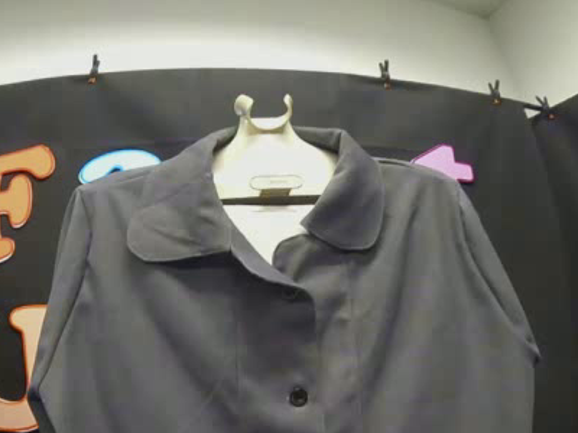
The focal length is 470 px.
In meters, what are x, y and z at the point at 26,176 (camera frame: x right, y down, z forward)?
(-0.649, -0.152, 1.068)

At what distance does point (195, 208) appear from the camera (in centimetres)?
41.5

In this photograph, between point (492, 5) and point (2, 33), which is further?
point (492, 5)

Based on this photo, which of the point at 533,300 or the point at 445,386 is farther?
the point at 533,300

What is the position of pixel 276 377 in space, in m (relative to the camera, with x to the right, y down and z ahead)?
(-0.010, 0.147, 0.358)

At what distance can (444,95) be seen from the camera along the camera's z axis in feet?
4.422

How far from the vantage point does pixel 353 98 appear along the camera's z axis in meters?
1.281

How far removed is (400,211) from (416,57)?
202.8 centimetres

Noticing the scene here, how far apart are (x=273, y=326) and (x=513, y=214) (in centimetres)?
105.4

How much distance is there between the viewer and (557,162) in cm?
133.4

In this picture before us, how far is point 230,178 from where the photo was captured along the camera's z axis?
1.520 feet

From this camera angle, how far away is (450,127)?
1297 mm

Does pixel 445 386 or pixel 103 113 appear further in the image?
pixel 103 113

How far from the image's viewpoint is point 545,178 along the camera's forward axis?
4.243ft

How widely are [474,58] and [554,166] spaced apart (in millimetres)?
1253

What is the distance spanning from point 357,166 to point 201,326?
0.744ft

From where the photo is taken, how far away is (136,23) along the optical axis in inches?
74.85
